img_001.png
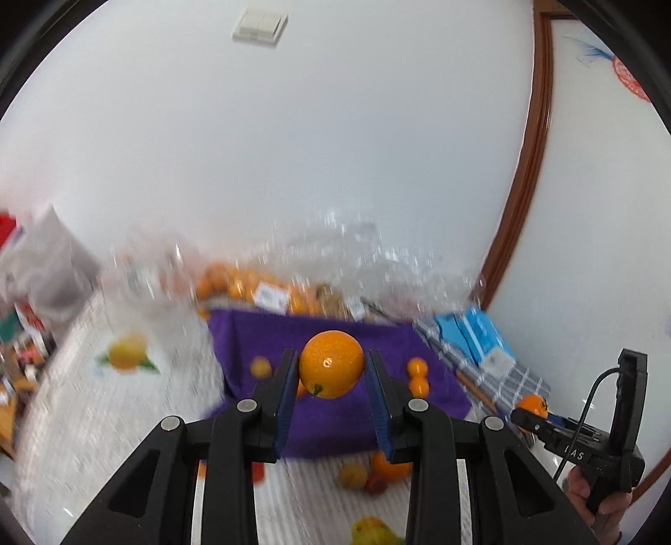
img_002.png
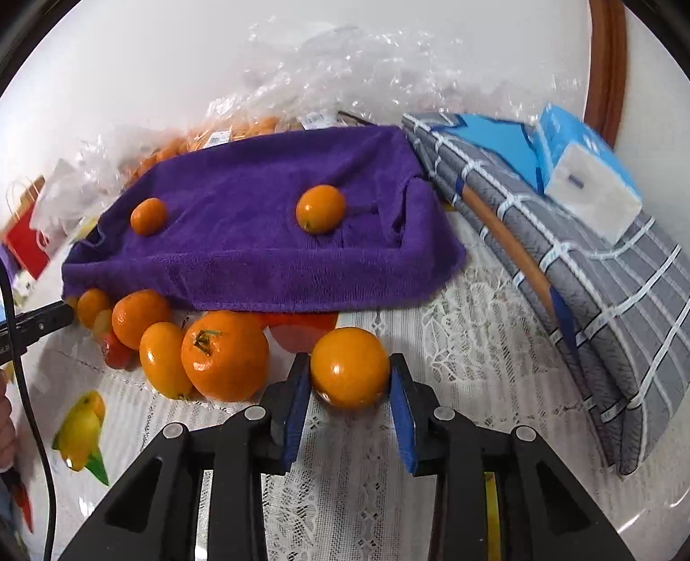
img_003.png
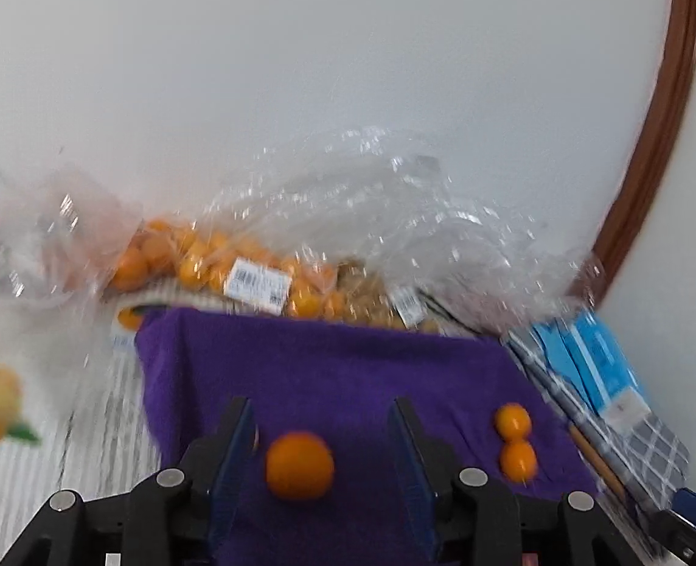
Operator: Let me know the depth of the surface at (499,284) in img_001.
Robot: 69.6 cm.
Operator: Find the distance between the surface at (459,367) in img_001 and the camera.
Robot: 39.0 cm.
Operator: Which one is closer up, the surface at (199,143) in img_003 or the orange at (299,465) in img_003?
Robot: The orange at (299,465) in img_003.
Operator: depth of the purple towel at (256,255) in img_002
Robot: 13.2 cm.
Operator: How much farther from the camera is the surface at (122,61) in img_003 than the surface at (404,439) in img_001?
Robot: 20.7 cm.
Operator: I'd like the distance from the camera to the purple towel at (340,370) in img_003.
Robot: 30.6 cm.
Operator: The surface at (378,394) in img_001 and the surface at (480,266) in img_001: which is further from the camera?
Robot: The surface at (480,266) in img_001.
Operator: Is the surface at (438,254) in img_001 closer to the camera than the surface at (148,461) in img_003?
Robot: No.
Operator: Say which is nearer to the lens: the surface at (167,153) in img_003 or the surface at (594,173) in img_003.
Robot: The surface at (167,153) in img_003.
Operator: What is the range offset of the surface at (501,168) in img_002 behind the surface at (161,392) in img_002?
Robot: 6.0 cm.
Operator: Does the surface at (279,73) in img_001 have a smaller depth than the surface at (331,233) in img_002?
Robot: No.
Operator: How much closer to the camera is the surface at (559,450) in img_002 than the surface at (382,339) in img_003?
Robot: 24.4 cm.
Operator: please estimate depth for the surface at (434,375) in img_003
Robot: 34.2 cm.
